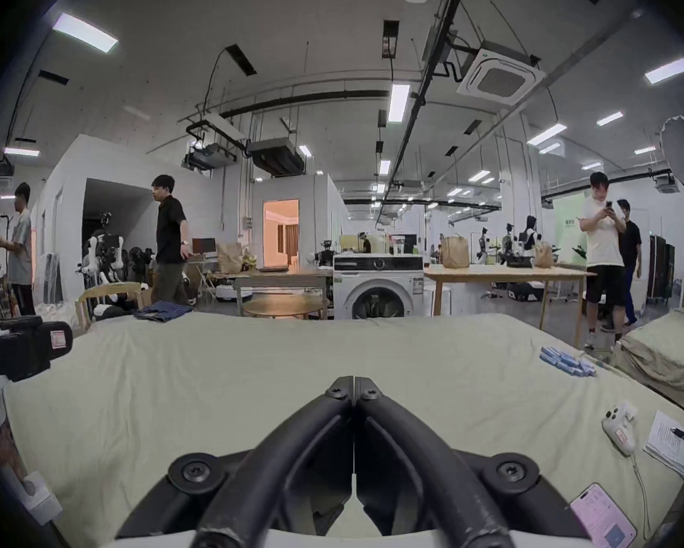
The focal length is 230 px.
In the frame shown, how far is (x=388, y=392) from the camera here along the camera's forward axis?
17.83 inches

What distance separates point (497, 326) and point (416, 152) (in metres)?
8.89

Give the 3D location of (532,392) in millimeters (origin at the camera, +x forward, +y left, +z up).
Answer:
(349, -432, -270)

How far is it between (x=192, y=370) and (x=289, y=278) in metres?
1.11

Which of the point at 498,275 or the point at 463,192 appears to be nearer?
the point at 498,275

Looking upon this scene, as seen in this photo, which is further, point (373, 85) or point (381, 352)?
point (373, 85)

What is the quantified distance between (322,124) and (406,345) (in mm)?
7638

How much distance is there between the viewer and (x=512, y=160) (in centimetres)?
470.3

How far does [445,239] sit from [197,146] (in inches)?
236.85

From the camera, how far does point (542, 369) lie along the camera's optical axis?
1.396 ft

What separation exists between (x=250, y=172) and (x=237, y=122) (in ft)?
5.28

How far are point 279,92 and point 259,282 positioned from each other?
5291 mm

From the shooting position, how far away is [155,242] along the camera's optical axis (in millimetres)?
3814

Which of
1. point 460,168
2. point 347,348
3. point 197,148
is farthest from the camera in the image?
point 460,168

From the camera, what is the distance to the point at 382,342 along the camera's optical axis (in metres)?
0.75

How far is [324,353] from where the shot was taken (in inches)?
26.65

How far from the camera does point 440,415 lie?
0.36 m

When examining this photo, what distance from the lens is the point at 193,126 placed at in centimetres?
348.6

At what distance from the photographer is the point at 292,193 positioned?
20.378 feet

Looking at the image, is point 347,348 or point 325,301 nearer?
point 347,348

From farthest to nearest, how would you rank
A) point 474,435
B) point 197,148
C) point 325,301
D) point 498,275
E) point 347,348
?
1. point 197,148
2. point 325,301
3. point 498,275
4. point 347,348
5. point 474,435

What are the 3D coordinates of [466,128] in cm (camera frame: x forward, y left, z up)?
(596.6, -417.5, 502.0)

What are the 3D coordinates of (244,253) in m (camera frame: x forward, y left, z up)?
(1.813, 0.820, 0.170)
